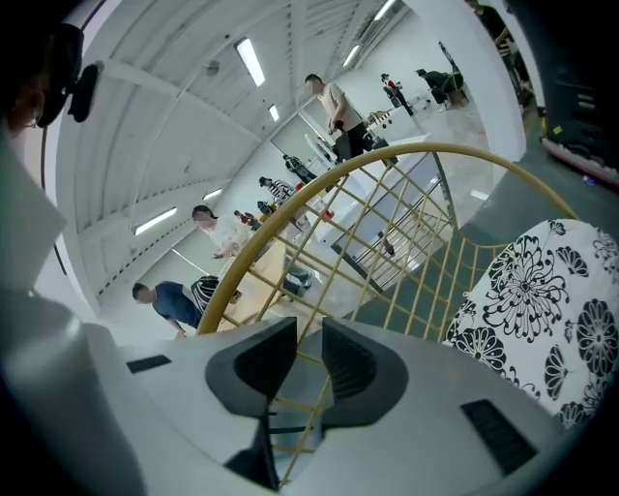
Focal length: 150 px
How far from the camera would you say the point at (281, 266) is? Tell me briefly. In this image, the depth of the point at (281, 266) is roughly 86.9 centimetres.
The point at (431, 282) to the point at (281, 266), how far? Tell me briefly. The distance of the point at (431, 282) from the point at (281, 266) is about 81.7 centimetres.
The point at (202, 157) — depth? Tell me briefly. The point at (202, 157) is at a depth of 264.9 centimetres.
Distance of the point at (351, 220) relative to the point at (339, 243)? Tell me briefly. Measured point to point, the point at (339, 243) and the point at (351, 220) are 11.1 centimetres apart.
